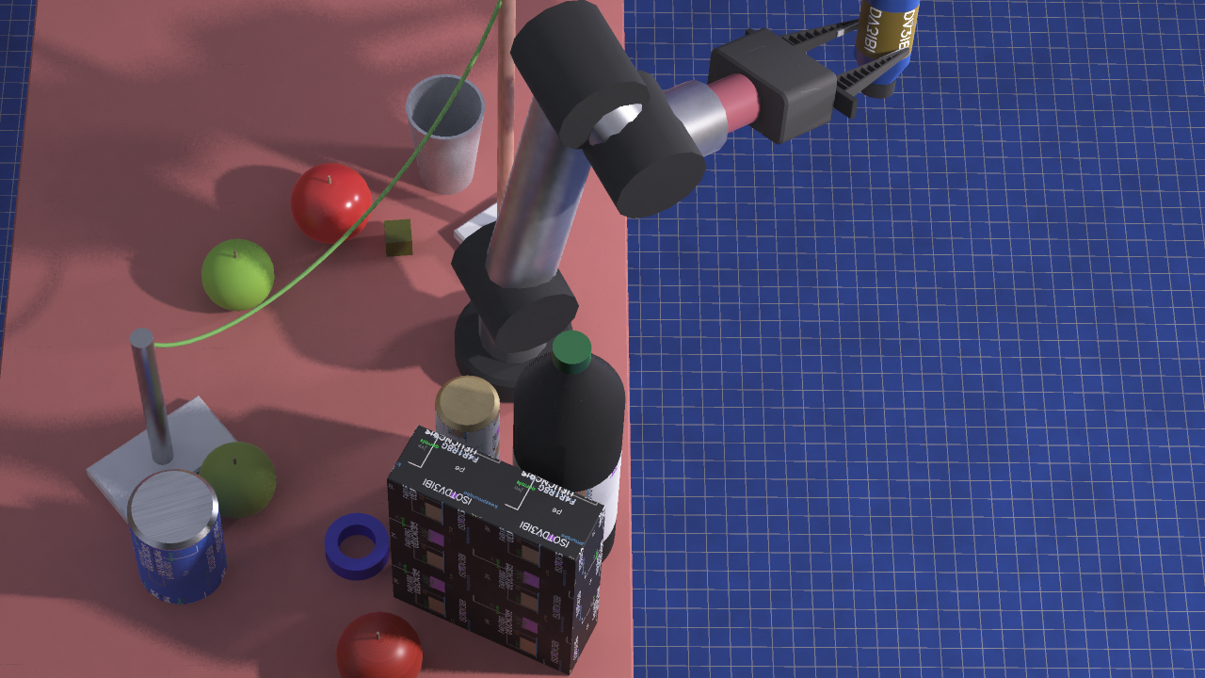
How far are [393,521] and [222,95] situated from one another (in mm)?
557

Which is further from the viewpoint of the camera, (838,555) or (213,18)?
(838,555)

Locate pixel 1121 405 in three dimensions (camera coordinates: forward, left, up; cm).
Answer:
(363.0, -59.0, -7.5)

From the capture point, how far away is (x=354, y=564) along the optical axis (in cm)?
266.7

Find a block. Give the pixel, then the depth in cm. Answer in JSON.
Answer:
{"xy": [398, 237], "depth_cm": 282.6}

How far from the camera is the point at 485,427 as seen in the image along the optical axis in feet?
8.571

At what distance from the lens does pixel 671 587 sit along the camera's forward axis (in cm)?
349.6

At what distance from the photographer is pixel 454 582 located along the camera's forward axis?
259.4 centimetres

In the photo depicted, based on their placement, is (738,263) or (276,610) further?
(738,263)

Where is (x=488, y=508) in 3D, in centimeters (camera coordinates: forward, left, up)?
(248.0, 8.9, -13.1)

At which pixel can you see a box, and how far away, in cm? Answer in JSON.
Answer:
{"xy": [495, 549], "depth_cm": 250.7}

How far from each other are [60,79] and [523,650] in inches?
28.22

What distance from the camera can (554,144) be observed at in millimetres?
2499

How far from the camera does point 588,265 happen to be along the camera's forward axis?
2846mm

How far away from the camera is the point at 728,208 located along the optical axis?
3.748m

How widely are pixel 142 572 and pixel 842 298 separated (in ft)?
4.146

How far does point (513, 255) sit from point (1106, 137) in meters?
1.385

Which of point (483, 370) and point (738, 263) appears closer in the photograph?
point (483, 370)

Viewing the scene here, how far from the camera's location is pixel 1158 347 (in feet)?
12.044
